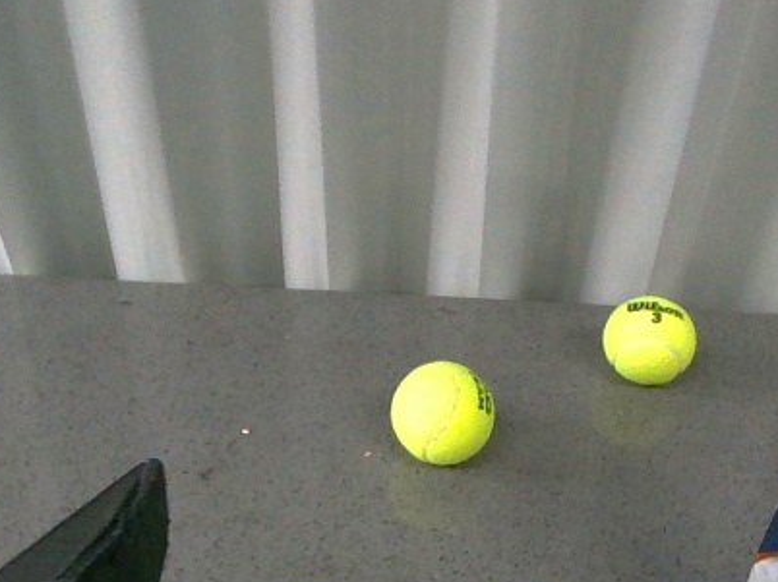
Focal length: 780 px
From where the picture was taken, the Wilson ball located at 649,329 is about 58 cm away.
A gripper closing on the Wilson ball located at 649,329 needs an opening of about 7 cm.
